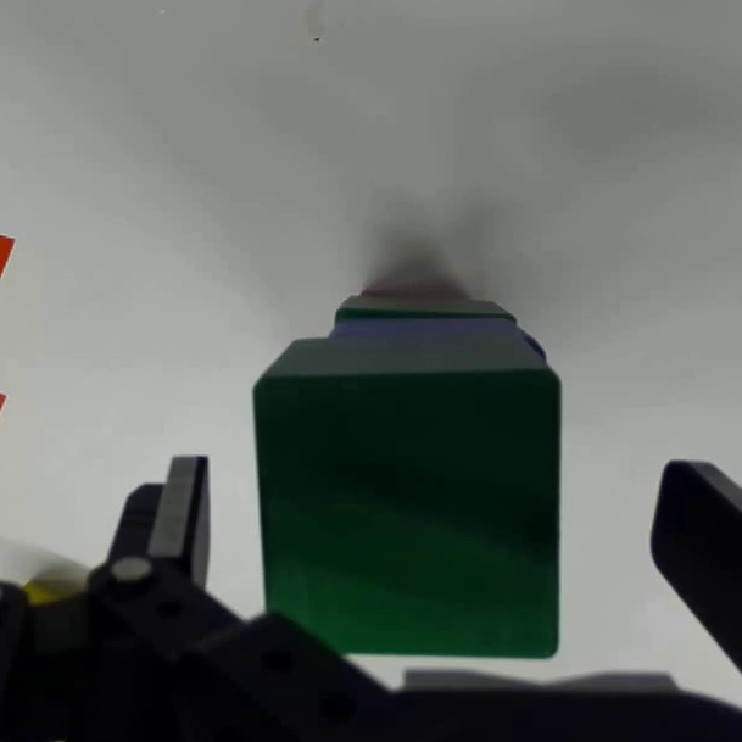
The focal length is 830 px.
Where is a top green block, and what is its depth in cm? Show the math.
Pixel: (409, 511)
Opposite edges: (260, 491), (557, 491)
Size in the image = 557 - 260 = 297 px
True size ≈ 4.8 cm
Depth = focal length × true size / size in the image = 830 × 4.8 / 297 = 13.4 cm
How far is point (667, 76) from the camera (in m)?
0.300
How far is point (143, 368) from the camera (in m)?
0.352
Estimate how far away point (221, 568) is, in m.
0.364
